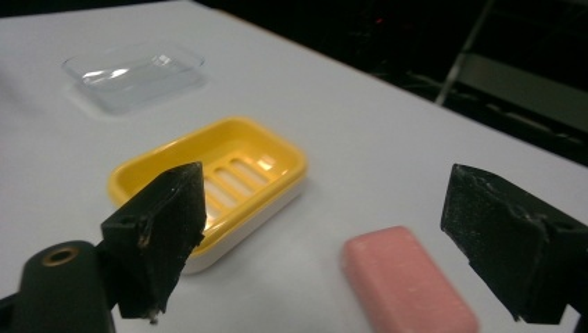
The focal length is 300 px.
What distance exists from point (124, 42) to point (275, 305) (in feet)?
1.48

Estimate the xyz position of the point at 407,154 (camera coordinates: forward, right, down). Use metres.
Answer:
(0.328, 0.124, -0.012)

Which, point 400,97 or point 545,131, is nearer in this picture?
point 400,97

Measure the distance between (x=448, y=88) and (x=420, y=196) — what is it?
1.80 metres

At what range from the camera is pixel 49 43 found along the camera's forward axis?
16.16 inches

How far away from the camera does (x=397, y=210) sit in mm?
264

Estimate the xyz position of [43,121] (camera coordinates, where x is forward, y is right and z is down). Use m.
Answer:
(0.289, -0.241, -0.043)

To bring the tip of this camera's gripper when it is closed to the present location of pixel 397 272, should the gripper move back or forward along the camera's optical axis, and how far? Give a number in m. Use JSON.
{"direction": "forward", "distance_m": 0.070}

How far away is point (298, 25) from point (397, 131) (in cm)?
187.1

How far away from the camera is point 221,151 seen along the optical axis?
0.884ft

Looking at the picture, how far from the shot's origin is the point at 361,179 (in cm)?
28.8

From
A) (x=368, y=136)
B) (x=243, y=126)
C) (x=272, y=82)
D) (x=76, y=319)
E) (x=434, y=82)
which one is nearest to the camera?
(x=76, y=319)

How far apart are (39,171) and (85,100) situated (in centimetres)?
11.2

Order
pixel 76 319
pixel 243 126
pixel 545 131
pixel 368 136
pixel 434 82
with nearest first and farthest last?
pixel 76 319, pixel 243 126, pixel 368 136, pixel 545 131, pixel 434 82

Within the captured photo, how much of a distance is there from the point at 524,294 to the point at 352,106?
0.35 meters

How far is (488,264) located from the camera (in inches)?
2.97

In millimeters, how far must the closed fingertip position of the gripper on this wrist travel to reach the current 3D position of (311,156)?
193

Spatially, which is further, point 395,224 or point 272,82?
point 272,82

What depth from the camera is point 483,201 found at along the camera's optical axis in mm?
77

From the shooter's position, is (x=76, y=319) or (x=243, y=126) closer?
(x=76, y=319)

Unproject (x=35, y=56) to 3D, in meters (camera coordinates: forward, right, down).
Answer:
(0.380, -0.327, -0.139)

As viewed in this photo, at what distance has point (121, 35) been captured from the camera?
1.533 feet

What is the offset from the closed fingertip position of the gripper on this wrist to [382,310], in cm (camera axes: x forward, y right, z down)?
(5.7, 4.1, 7.5)

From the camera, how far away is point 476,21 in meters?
1.63

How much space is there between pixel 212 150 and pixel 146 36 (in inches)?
13.03

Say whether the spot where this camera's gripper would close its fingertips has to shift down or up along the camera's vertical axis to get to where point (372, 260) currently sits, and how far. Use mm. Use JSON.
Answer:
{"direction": "down", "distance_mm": 52}

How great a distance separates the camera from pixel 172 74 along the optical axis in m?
0.39
